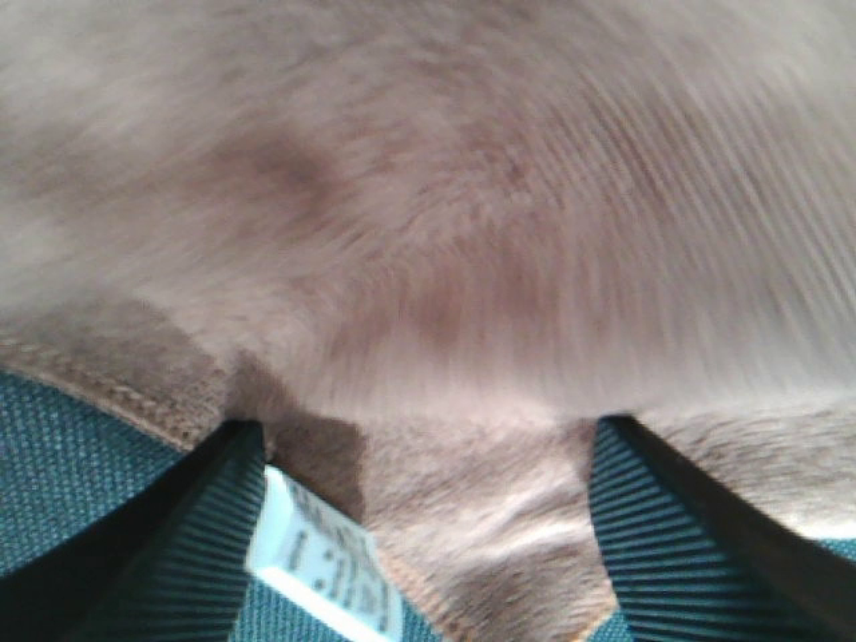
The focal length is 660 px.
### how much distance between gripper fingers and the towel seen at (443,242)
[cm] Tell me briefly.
The towel seen at (443,242) lies roughly 4.4 cm from the fingertips.

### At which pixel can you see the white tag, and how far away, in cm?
(321,562), 11.2 cm

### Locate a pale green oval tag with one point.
This image doesn't seem to have a pale green oval tag in it.

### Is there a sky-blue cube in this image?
No.

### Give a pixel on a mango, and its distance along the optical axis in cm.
I don't see any mango in this image.

